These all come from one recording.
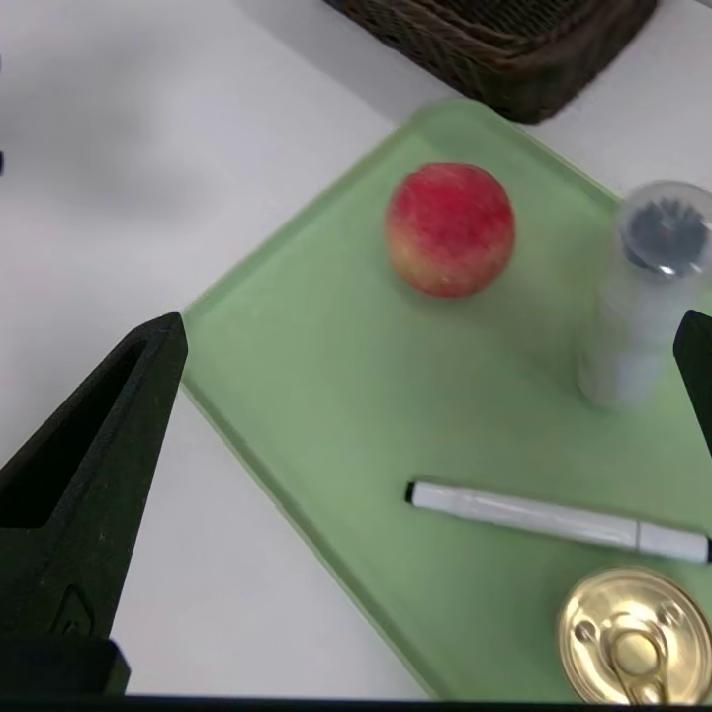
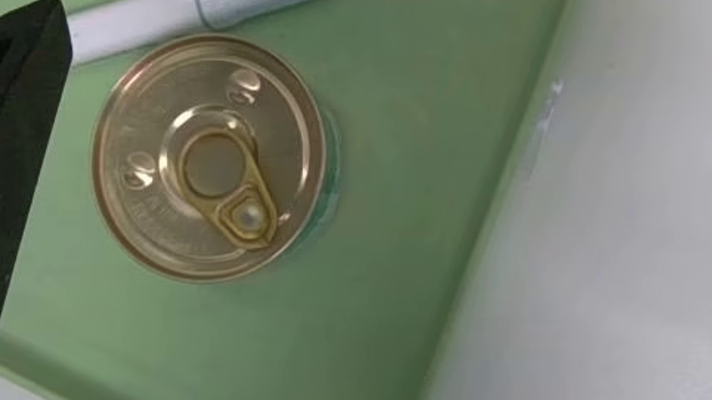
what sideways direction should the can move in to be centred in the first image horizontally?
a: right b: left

b

